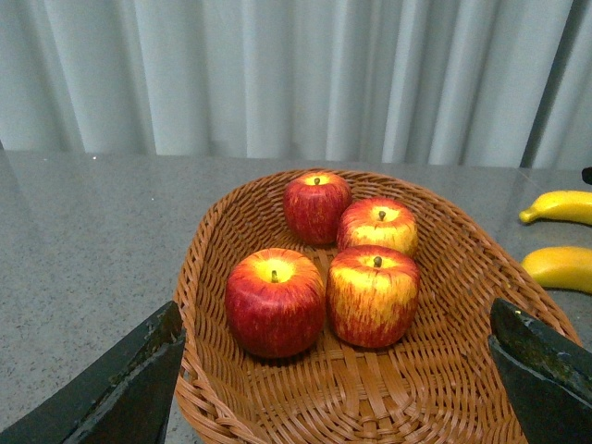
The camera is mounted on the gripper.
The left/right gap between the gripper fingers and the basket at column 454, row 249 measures 130 mm to the right.
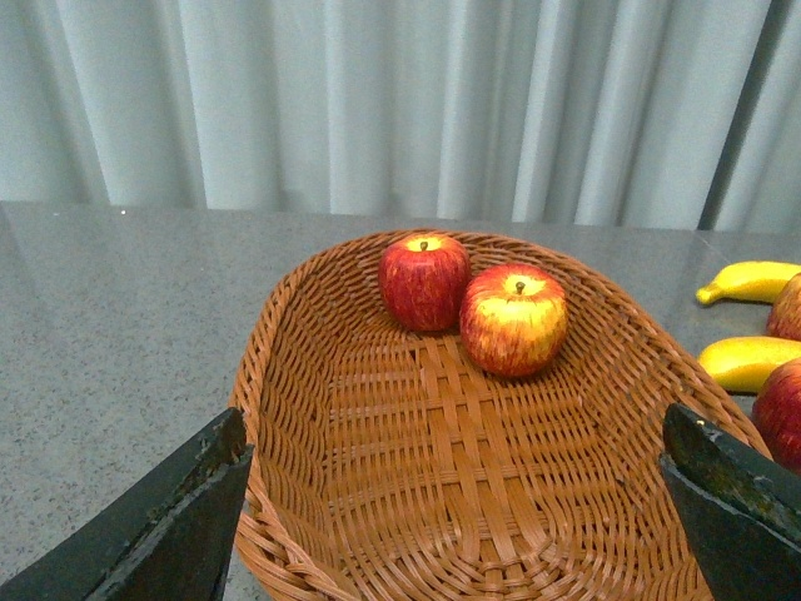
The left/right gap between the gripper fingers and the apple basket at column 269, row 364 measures 79 mm to the left.
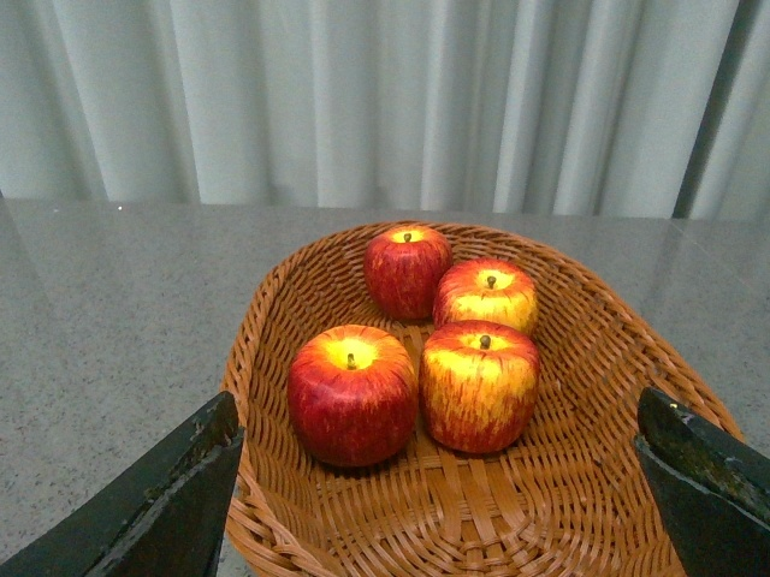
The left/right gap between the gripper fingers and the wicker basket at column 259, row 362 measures 79 mm to the left.
